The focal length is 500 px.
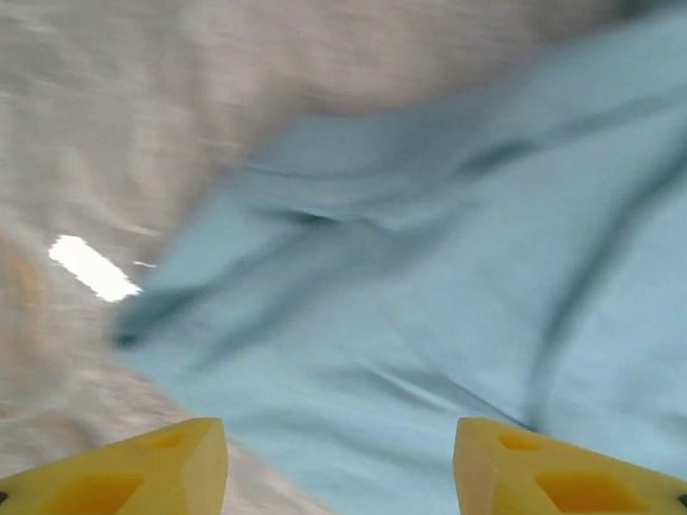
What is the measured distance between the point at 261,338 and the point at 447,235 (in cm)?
7.2

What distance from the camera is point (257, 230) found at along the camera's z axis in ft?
0.531

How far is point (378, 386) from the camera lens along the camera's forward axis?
0.182m

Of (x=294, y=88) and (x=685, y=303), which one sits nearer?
(x=294, y=88)

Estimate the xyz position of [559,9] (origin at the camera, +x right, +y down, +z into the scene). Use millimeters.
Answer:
(67, -76, 155)

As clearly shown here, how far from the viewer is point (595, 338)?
188mm

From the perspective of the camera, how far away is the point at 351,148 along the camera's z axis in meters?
0.158

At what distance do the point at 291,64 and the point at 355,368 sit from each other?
4.08 inches

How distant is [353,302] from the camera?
0.172 metres

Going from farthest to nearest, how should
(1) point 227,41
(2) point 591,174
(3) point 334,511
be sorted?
(3) point 334,511 → (2) point 591,174 → (1) point 227,41

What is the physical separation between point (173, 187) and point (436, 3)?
0.098 m

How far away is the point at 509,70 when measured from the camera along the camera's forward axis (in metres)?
0.158

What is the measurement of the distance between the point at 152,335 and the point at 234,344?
0.090 ft

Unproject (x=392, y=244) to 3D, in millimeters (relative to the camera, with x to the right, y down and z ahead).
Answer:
(16, -4, 168)

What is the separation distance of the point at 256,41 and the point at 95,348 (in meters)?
0.112

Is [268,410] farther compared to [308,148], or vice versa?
[268,410]

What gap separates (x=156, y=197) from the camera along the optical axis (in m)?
0.155

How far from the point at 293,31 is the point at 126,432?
0.479 feet

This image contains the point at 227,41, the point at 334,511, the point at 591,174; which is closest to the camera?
the point at 227,41

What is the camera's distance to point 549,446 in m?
0.077

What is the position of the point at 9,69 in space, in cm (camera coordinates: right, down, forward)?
(-9.6, -5.4, 14.1)

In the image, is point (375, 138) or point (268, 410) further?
point (268, 410)

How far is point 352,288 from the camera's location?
17.1cm
